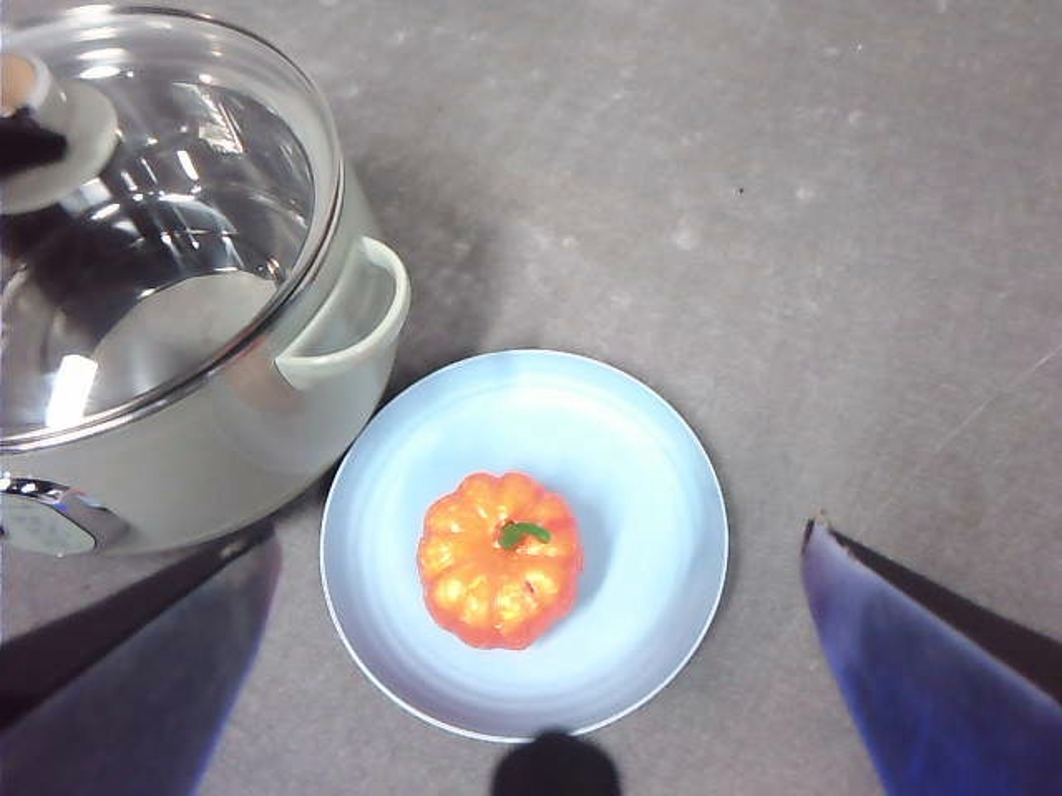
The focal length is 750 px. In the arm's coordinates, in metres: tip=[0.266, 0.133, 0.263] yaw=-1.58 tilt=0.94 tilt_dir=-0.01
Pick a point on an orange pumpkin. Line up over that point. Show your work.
Orange pumpkin: at (500, 554)
Spot straight below the gripper: (537, 742)
Gap right in the image ≈ -0.018 m
Gap up in the image ≈ 0.068 m
Image right, in the arm's axes = (cos(yaw), sin(yaw)) = (cos(-1.58), sin(-1.58)) = (-0.009, -1.000)
Image up, in the arm's axes = (-sin(yaw), cos(yaw)) = (1.000, -0.009)
Move = gap right · image right + gap up · image up = -0.018 · (-0.009, -1.000) + 0.068 · (1.000, -0.009) = (0.068, 0.017) m
Goal = tip + move = (0.266, 0.133) + (0.068, 0.017) = (0.334, 0.150) m
Distance to move = √(0.068² + 0.017²) = 0.070 m
Lined up before moving (within 0.02 m)? 0.070 ≥ 0.02, so no
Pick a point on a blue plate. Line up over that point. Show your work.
Blue plate: at (561, 418)
Spot straight below the gripper: (537, 742)
Gap right in the image ≈ 0.011 m
Gap up in the image ≈ 0.166 m
Image right, in the arm's axes = (cos(yaw), sin(yaw)) = (cos(-1.58), sin(-1.58)) = (-0.009, -1.000)
Image up, in the arm's axes = (-sin(yaw), cos(yaw)) = (1.000, -0.009)
Move = gap right · image right + gap up · image up = 0.011 · (-0.009, -1.000) + 0.166 · (1.000, -0.009) = (0.166, -0.012) m
Goal = tip + move = (0.266, 0.133) + (0.166, -0.012) = (0.432, 0.121) m
Distance to move = √(0.166² + (-0.012)²) = 0.166 m
Lined up before moving (within 0.02 m)? 0.166 ≥ 0.02, so no
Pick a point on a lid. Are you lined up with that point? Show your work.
Lid: at (168, 206)
Spot straight below the gripper: (537, 742)
Gap right in the image ≈ -0.223 m
Gap up in the image ≈ 0.281 m
Image right, in the arm's axes = (cos(yaw), sin(yaw)) = (cos(-1.58), sin(-1.58)) = (-0.009, -1.000)
Image up, in the arm's axes = (-sin(yaw), cos(yaw)) = (1.000, -0.009)
Move = gap right · image right + gap up · image up = -0.223 · (-0.009, -1.000) + 0.281 · (1.000, -0.009) = (0.283, 0.220) m
Goal = tip + move = (0.266, 0.133) + (0.283, 0.220) = (0.549, 0.353) m
Distance to move = √(0.283² + 0.220²) = 0.358 m
Lined up (within 0.02 m)? 0.358 ≥ 0.02, so no
